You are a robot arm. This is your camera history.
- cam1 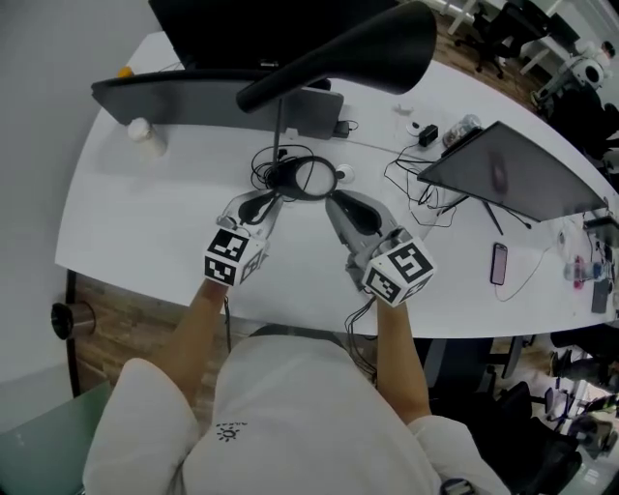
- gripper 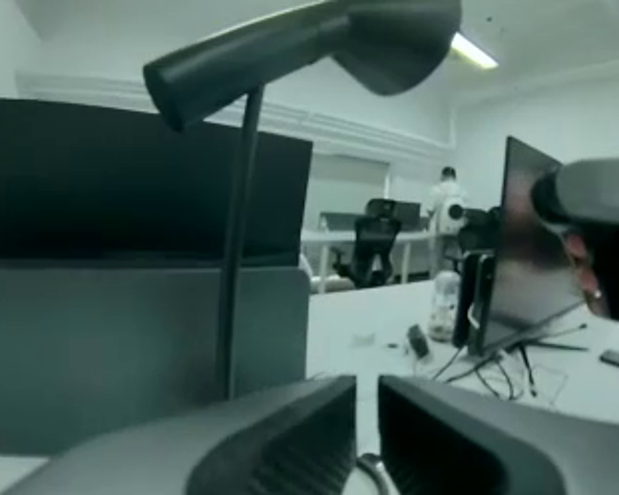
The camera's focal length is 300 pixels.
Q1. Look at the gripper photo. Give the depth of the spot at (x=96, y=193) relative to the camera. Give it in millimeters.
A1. 443 millimeters.

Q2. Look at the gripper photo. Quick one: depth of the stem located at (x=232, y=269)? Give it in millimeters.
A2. 204 millimeters.

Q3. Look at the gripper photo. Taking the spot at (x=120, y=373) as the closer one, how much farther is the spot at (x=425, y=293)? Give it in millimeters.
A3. 908 millimeters.

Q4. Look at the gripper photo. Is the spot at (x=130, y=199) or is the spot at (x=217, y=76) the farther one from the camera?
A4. The spot at (x=130, y=199).

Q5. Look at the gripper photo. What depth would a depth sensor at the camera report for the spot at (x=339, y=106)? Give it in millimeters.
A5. 3908 millimeters.

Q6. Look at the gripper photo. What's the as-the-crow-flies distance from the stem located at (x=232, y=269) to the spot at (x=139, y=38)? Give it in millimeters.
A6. 3653 millimeters.

